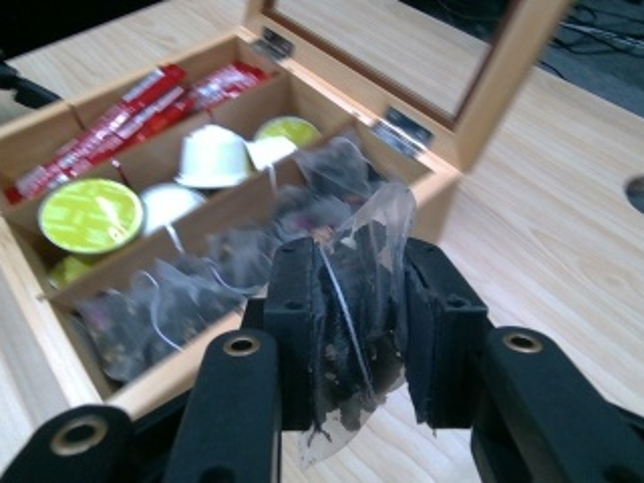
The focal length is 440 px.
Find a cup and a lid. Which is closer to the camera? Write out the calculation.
Cup: at (216, 166), depth ~ 27.4 cm
Lid: at (91, 212), depth ~ 24.8 cm
Compare the depths: 24.8 < 27.4
Closer: lid
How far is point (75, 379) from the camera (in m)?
0.186
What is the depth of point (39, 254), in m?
0.262
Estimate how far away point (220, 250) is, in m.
0.251
